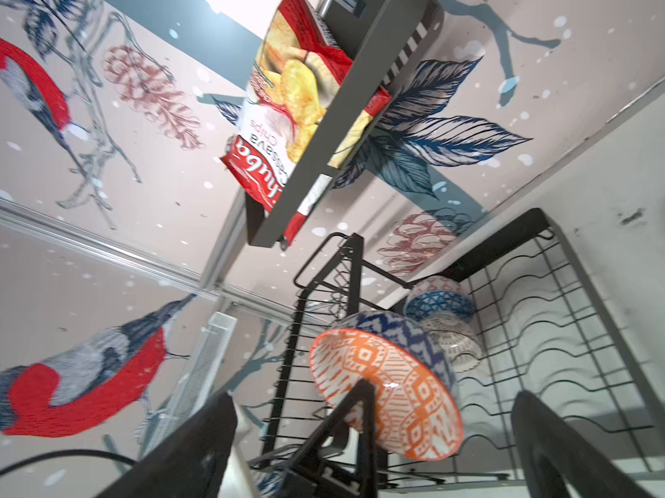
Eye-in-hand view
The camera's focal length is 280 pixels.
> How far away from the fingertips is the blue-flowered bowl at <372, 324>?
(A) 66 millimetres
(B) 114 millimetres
B
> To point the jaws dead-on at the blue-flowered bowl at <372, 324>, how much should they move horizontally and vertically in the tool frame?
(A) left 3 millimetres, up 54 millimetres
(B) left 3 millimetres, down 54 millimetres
B
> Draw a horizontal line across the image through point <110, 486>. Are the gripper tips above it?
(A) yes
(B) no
A
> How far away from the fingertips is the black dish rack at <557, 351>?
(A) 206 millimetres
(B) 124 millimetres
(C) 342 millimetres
C
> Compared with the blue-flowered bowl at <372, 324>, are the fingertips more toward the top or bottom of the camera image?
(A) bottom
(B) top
A
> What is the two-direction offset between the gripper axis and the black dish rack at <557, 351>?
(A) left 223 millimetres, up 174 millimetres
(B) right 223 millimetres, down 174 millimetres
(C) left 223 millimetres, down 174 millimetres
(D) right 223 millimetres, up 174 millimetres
B
